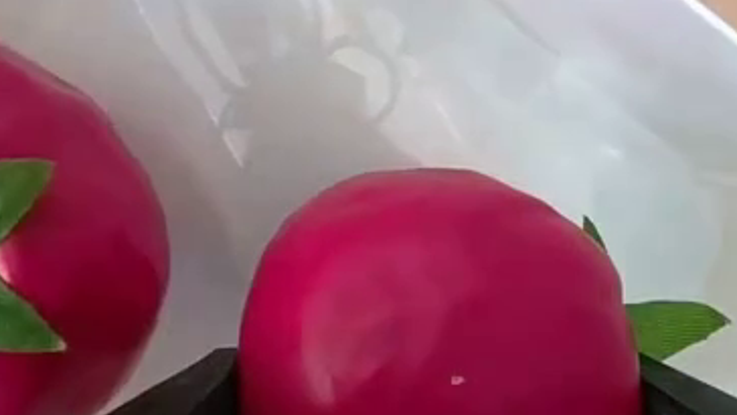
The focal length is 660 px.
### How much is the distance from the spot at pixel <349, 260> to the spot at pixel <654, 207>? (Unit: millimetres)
103 mm

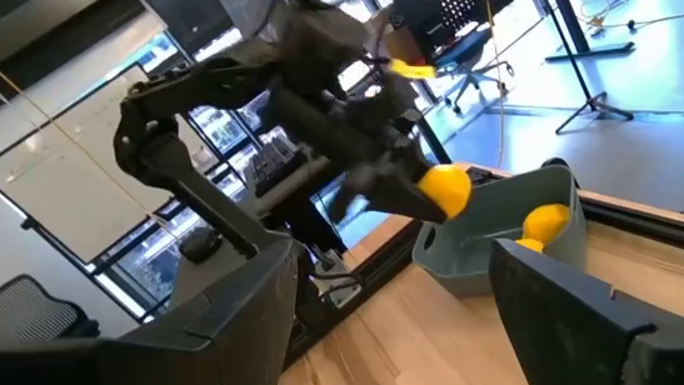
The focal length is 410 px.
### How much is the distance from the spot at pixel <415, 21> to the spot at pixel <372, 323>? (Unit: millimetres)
2044 mm

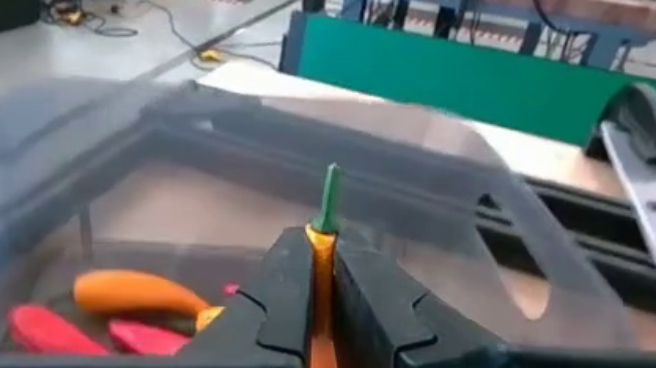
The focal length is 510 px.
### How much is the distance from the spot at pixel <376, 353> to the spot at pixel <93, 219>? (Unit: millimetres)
225 mm

